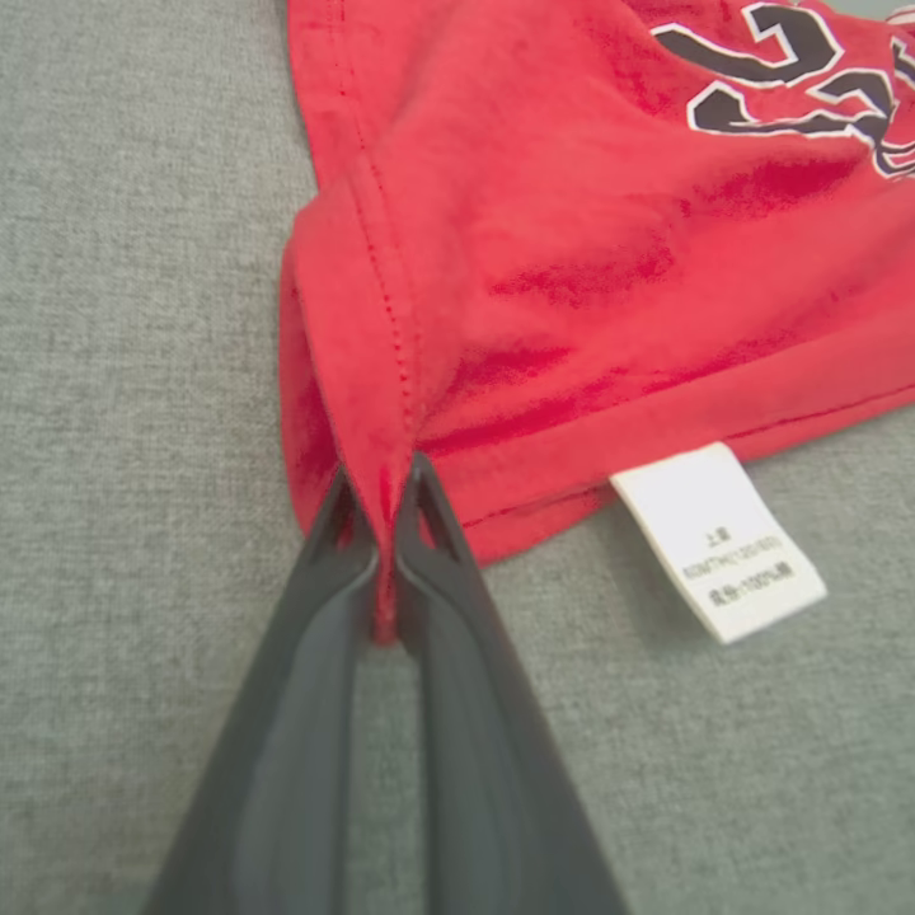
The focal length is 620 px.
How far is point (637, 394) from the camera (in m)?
0.135
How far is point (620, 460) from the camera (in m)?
0.123
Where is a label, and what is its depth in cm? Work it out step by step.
Position in the image: (716, 539)
Opposite edges: (662, 460), (777, 622)
Size in pixels = √((777 − 662)² + (622 − 460)²) = 199 px
Real size ≈ 3.5 cm
Depth = focal length × real size / size in pixels = 620 × 3.5 / 199 = 10.9 cm
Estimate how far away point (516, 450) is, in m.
0.120
